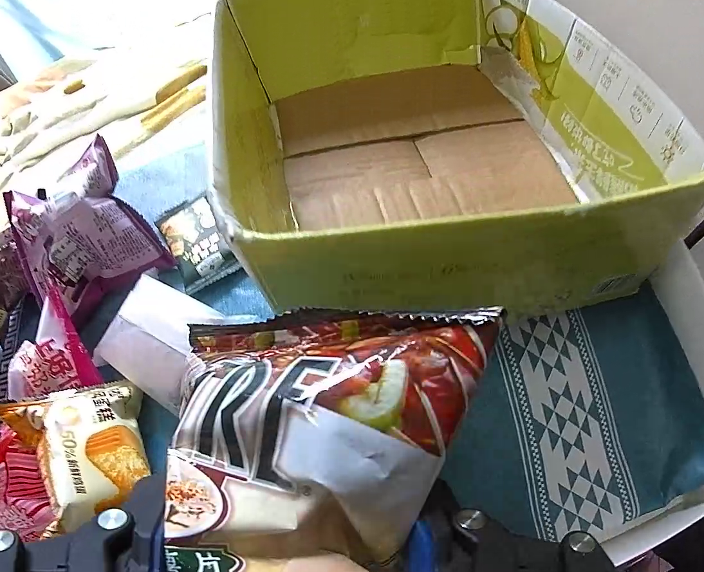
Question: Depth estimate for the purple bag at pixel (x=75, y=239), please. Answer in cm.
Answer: Around 24 cm.

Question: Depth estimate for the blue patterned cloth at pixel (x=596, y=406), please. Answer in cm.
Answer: Around 19 cm.

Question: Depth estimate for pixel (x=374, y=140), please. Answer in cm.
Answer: Around 29 cm.

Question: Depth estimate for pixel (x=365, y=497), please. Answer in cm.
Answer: Around 7 cm.

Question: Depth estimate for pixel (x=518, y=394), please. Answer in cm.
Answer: Around 20 cm.

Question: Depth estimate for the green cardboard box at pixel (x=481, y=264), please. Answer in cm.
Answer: Around 15 cm.

